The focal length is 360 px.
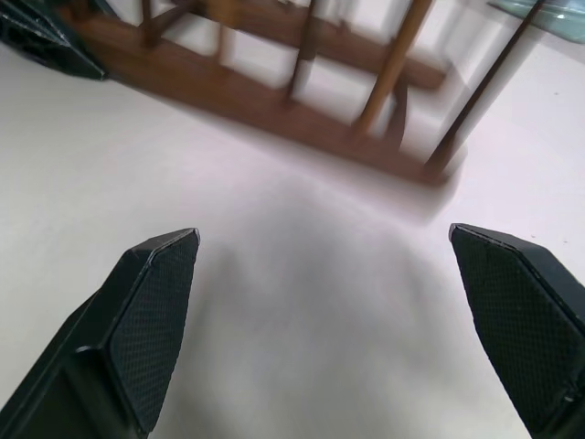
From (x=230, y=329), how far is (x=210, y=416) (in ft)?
0.08

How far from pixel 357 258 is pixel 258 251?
3.8 cm

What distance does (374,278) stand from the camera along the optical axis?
133 millimetres

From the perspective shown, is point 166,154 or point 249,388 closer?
point 249,388

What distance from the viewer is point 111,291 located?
0.214 feet

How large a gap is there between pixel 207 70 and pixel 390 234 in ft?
0.37

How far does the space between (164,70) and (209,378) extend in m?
0.14

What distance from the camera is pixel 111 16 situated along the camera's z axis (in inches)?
7.17

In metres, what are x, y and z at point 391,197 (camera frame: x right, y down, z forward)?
(0.047, -0.010, 0.163)

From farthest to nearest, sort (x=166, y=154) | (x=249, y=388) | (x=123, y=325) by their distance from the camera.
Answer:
(x=166, y=154)
(x=249, y=388)
(x=123, y=325)

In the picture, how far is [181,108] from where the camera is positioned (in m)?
0.18

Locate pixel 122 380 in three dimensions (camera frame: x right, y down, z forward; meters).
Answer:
(-0.028, 0.027, 0.060)

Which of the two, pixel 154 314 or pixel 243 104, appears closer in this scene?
pixel 154 314

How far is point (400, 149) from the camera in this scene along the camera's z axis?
16.8 cm

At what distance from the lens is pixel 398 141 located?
0.560 feet

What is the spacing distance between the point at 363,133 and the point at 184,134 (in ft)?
0.27

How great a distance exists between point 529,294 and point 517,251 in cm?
1.0

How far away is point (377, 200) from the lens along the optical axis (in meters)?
0.16

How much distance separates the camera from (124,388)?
0.199 ft

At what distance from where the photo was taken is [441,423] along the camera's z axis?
0.10 m

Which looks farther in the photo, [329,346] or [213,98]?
[213,98]

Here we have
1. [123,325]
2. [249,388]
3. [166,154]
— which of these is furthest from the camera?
[166,154]

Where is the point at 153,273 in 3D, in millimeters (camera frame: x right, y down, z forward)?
(-27, 11, 72)
